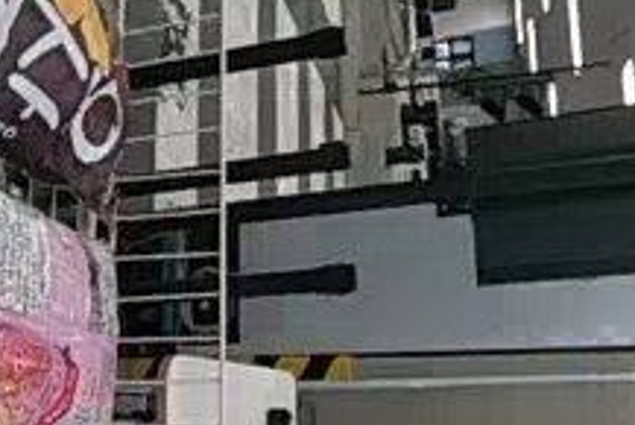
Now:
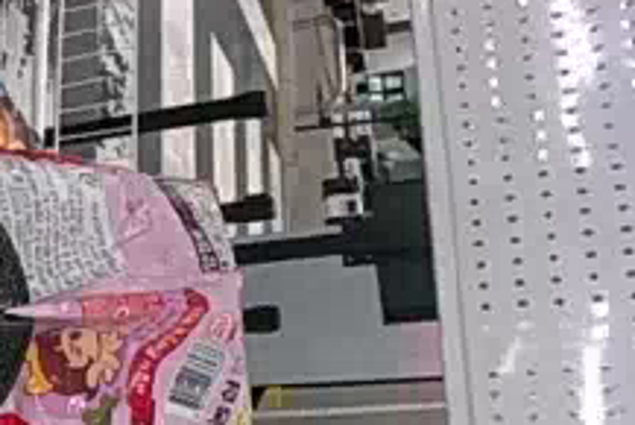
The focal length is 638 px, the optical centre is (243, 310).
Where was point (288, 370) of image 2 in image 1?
[362, 336]
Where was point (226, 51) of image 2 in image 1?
[291, 7]
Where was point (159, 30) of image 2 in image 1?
out of view
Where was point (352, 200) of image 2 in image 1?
[416, 169]
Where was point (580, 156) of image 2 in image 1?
out of view
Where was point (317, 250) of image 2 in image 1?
[407, 198]
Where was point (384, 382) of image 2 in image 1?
[466, 353]
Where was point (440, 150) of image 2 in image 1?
out of view
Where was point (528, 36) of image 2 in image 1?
out of view
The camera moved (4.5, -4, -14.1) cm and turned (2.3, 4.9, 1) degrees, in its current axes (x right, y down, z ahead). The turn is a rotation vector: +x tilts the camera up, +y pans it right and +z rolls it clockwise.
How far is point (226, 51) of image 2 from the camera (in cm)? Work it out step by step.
Same point in image 1: (291, 7)
Lens distortion: small
With the camera's turn undone = (291, 7) rotated by (-2.3, -4.9, -1) degrees = (231, 38)
Disparity in y = 38 − 51 = -13 px
Pixels from centre = 38 − 310 = -272 px
Depth = (focal length × move down − pixels from centre × move ahead) ÷ disparity = (638 × (-4) − (-272) × (-14.1)) ÷ (-13) = (-2552 − 3835.2) ÷ (-13) = -6387.2 ÷ (-13) = 491.3 cm
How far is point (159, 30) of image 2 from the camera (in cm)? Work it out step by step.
Same point in image 1: out of view, so can't triangulate
Estimated depth ≈ 349.4 cm
